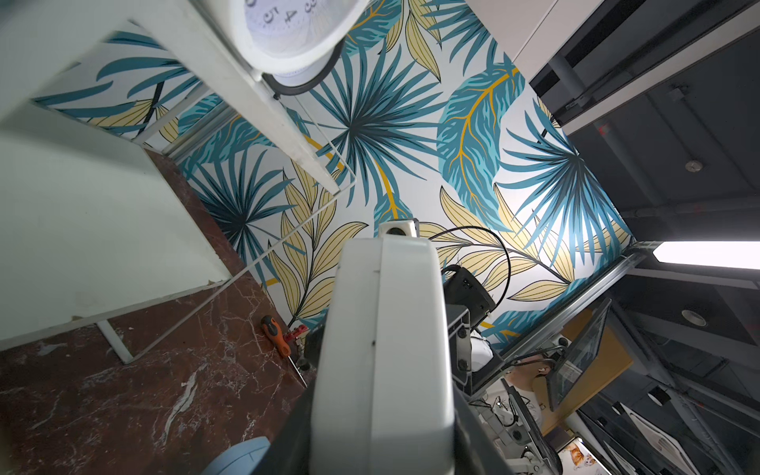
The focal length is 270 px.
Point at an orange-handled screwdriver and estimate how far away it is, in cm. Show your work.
Pixel: (270, 325)
Endpoints: (263, 317), (290, 354)
Span in pixels = sqrt((290 - 263)^2 + (354 - 317)^2) = 46 px
Actual span ≈ 10.3 cm
Distance = focal length * actual span / span in pixels = 270 * 10.3 / 46 = 60.5 cm
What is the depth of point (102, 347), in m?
0.319
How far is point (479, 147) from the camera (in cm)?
76.9
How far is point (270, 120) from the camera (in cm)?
12.9
